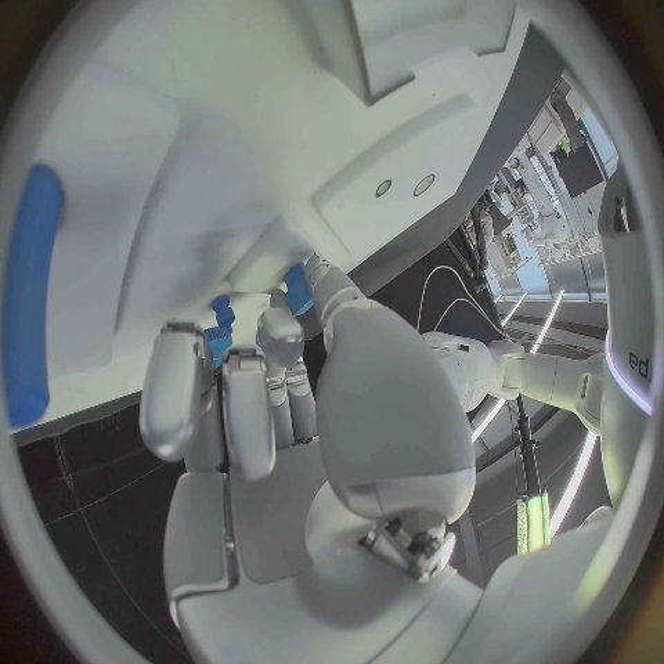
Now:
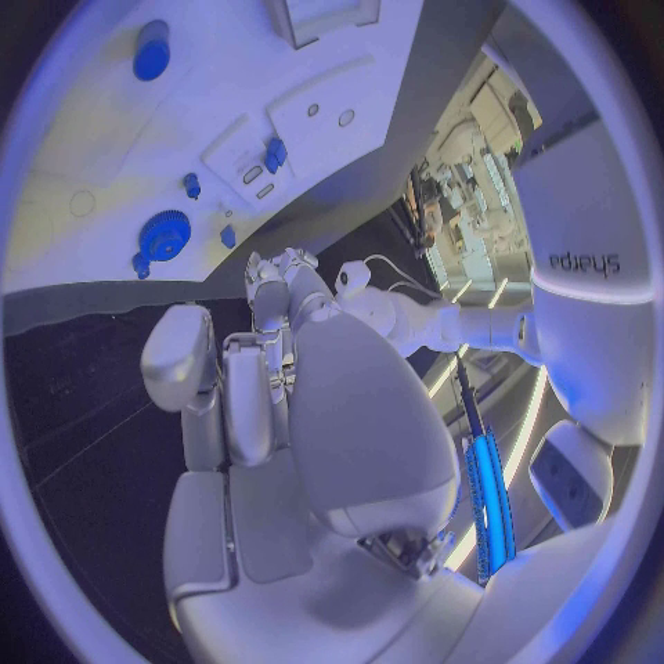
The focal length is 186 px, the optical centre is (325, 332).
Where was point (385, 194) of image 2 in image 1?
[445, 231]
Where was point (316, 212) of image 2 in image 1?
[373, 270]
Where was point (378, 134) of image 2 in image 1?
[451, 188]
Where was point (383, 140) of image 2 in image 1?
[455, 191]
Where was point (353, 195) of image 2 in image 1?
[413, 244]
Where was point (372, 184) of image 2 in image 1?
[434, 229]
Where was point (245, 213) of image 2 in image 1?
hidden
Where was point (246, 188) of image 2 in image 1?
hidden
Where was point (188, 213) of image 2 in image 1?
hidden
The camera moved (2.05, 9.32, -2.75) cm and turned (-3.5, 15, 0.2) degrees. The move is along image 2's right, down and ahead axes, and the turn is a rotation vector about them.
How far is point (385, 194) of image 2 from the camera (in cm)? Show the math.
Match in image 1: (445, 231)
Lens distortion: too large to triangulate
Depth ≈ 48.4 cm
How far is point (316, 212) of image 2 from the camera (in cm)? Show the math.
Match in image 1: (373, 270)
Lens distortion: too large to triangulate
Depth ≈ 37.3 cm
